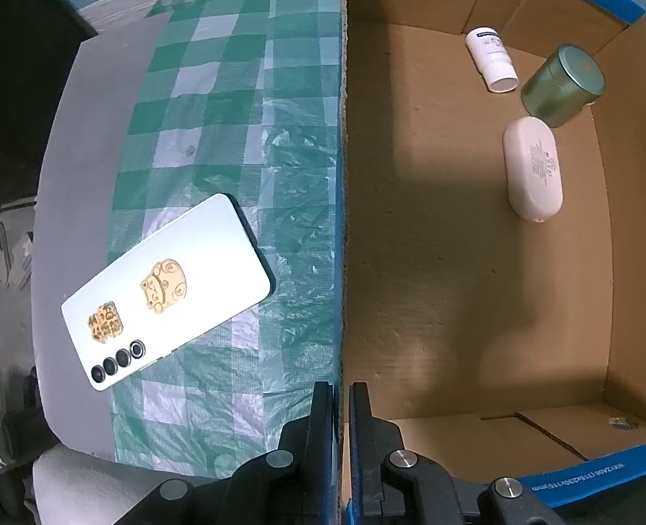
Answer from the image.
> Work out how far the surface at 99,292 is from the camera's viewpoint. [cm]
Somewhere near 20.9 cm.
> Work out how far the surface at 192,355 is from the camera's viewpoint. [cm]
Somewhere near 20.9 cm.
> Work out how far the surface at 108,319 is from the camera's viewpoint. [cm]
Somewhere near 20.6 cm.
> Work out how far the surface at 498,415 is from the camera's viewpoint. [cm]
Somewhere near 19.6 cm.
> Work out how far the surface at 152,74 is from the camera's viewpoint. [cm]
Somewhere near 22.9 cm.
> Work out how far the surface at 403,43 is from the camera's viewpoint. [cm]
Somewhere near 22.2 cm.
